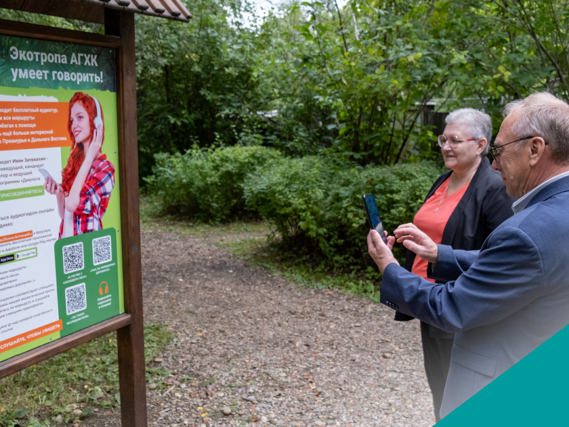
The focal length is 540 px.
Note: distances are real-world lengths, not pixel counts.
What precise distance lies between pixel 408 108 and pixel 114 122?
518cm

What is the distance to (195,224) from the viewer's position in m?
10.0

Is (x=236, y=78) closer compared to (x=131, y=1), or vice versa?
(x=131, y=1)

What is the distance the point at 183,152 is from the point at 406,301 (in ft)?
41.3

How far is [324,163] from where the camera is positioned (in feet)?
25.3

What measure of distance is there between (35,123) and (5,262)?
2.01 ft

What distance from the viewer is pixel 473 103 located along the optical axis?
7.16 metres

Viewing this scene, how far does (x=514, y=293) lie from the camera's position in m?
1.60

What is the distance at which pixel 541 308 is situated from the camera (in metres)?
1.64

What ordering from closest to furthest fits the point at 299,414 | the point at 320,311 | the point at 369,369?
the point at 299,414, the point at 369,369, the point at 320,311

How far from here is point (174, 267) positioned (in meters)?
7.24

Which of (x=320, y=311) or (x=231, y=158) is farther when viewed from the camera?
(x=231, y=158)

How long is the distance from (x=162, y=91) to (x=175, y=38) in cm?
168

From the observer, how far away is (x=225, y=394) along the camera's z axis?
3988mm

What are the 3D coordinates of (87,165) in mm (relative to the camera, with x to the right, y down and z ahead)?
(-958, -235, 2674)

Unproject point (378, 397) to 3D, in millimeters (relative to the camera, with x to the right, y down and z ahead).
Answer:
(697, 1355, 3978)

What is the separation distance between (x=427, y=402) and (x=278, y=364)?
1.24m

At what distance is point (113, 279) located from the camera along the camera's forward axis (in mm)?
2911

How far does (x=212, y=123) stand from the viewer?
524 inches

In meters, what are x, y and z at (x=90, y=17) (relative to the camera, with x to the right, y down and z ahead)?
(-1.01, -1.02, 2.87)

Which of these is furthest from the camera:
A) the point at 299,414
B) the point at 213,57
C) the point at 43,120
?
the point at 213,57

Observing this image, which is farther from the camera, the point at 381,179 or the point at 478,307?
the point at 381,179

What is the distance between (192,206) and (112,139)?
301 inches
